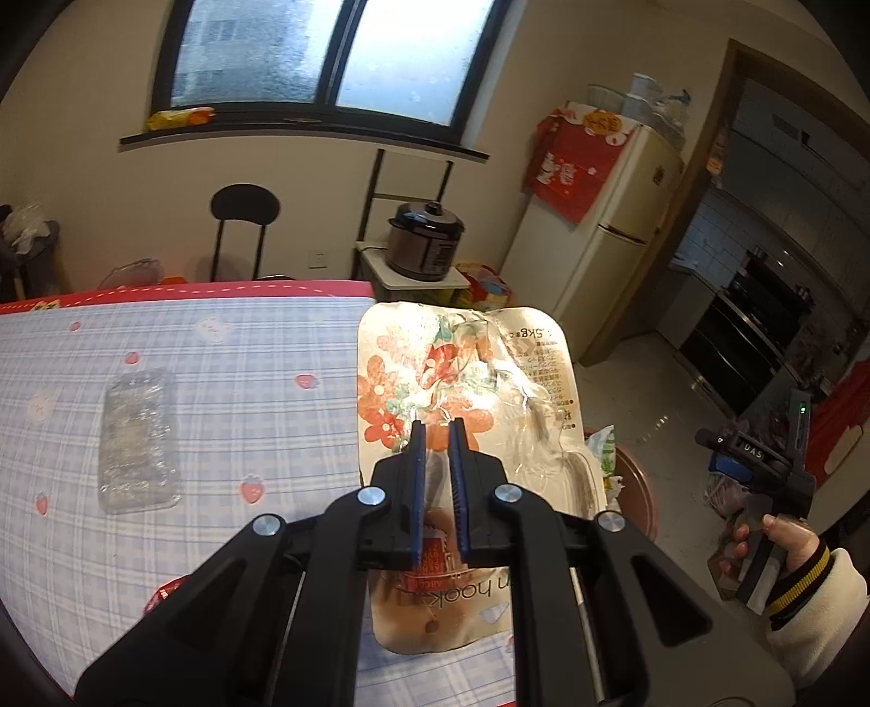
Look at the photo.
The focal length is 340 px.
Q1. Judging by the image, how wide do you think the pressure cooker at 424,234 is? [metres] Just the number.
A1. 0.25

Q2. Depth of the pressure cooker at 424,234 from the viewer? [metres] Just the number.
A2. 1.15

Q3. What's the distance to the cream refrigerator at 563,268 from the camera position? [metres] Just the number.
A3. 1.44

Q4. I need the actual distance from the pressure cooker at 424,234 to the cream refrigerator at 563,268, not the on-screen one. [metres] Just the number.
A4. 0.70

